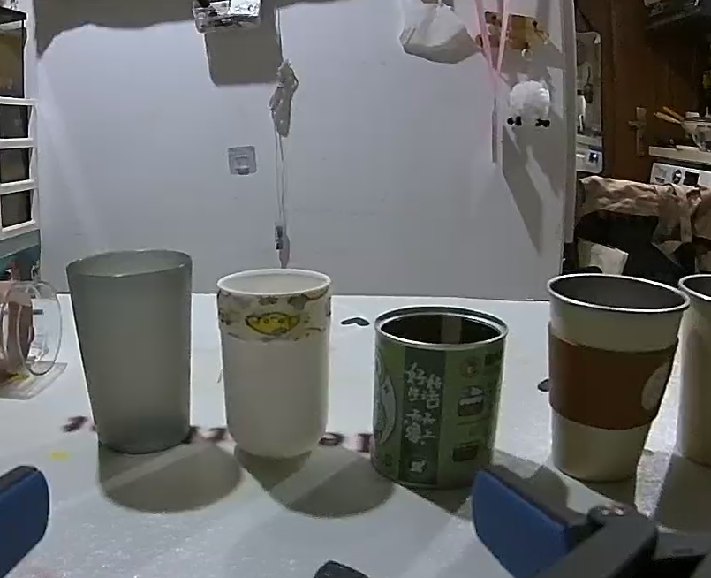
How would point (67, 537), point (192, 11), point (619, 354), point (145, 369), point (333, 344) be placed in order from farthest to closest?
point (192, 11) → point (333, 344) → point (145, 369) → point (619, 354) → point (67, 537)

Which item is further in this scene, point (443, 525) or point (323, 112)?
point (323, 112)

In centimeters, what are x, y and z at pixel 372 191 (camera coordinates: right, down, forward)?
(3.5, -19.3, 129.8)

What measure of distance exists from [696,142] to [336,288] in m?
2.285

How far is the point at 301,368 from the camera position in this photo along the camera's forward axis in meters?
0.349

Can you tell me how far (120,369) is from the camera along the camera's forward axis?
35.5cm

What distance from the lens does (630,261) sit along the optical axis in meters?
1.336

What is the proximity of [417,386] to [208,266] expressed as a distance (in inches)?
42.21

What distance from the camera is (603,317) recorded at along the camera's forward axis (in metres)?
0.314

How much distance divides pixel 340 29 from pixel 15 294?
37.43 inches

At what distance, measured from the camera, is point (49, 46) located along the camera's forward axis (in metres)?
1.237

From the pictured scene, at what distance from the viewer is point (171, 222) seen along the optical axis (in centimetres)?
132.3

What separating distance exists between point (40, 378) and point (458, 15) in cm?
105.3

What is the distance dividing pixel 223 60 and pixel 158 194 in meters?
0.309

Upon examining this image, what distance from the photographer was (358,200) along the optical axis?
1302 millimetres

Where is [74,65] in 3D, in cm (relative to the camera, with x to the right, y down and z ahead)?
(-58.3, -48.2, 124.9)

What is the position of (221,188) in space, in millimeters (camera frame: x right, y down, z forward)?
(-270, -205, 1306)

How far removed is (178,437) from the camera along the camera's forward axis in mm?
379

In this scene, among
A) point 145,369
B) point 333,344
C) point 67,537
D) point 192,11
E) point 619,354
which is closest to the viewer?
point 67,537

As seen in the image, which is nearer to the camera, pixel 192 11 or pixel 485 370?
pixel 485 370

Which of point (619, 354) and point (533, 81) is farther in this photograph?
point (533, 81)

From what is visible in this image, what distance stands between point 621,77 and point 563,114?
2265 mm

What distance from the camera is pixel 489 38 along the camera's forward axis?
3.948 feet
